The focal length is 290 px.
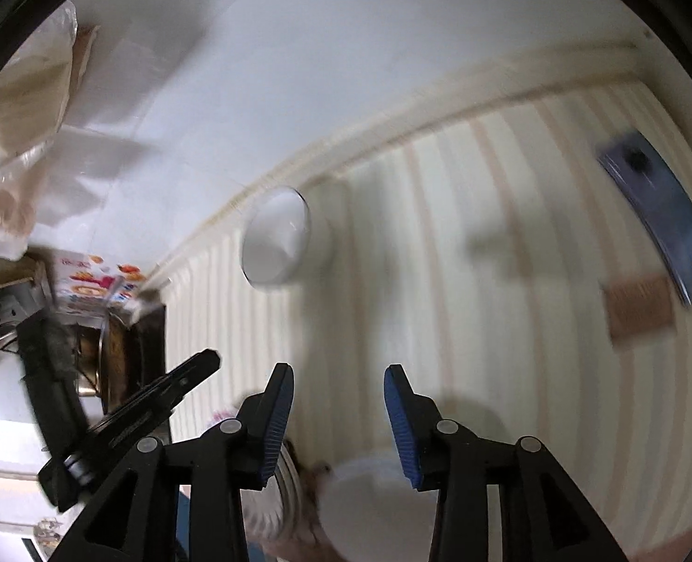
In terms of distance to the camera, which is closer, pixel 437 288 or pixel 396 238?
pixel 437 288

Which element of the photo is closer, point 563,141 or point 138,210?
point 563,141

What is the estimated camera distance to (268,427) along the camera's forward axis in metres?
0.078

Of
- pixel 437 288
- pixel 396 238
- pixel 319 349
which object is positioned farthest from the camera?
pixel 319 349

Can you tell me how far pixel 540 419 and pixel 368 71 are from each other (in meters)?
0.329

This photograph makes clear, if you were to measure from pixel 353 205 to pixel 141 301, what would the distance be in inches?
32.39

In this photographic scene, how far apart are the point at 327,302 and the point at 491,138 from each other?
24.3cm

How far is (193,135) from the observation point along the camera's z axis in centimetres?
25.7

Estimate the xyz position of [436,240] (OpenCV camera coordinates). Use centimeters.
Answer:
(8.1, -3.7, 25.1)

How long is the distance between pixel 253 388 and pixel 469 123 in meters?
0.416

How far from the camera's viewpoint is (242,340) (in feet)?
1.284

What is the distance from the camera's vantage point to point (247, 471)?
0.061 m

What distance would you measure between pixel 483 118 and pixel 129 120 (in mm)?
365

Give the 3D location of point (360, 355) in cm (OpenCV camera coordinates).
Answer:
(1.5, 7.3, 27.6)

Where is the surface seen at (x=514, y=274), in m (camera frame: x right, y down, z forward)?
(0.136, -0.007, 0.204)

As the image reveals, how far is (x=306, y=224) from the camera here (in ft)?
0.879

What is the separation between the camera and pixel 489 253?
0.220m

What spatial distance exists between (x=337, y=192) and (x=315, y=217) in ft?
0.214

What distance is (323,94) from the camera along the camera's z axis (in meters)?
0.240

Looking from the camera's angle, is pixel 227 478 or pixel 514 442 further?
pixel 514 442

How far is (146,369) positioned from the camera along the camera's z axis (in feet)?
1.877

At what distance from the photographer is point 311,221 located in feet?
0.889

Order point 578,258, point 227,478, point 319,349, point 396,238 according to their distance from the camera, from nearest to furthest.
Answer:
1. point 227,478
2. point 578,258
3. point 396,238
4. point 319,349
